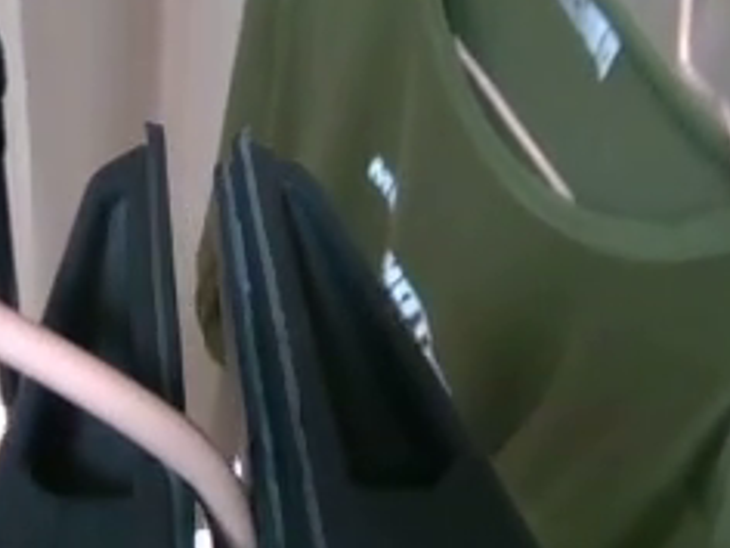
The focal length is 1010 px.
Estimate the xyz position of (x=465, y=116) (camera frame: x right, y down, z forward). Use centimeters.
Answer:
(3.9, -6.5, 43.0)

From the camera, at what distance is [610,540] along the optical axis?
0.379 meters

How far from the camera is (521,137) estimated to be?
0.409 metres

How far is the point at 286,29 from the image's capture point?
593mm

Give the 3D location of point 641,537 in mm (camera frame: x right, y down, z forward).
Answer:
(89, 87, 370)

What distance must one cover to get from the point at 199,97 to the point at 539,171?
488mm

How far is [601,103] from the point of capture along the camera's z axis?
36.5 cm

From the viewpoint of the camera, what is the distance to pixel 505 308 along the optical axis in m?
0.425

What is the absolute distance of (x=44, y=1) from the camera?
2.437 ft

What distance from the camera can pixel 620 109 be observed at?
14.07 inches

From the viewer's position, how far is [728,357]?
0.327 meters

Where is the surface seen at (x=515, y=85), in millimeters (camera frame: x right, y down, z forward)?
(55, -73, 408)

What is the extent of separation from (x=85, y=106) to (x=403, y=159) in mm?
419

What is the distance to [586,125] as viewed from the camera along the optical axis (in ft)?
1.222
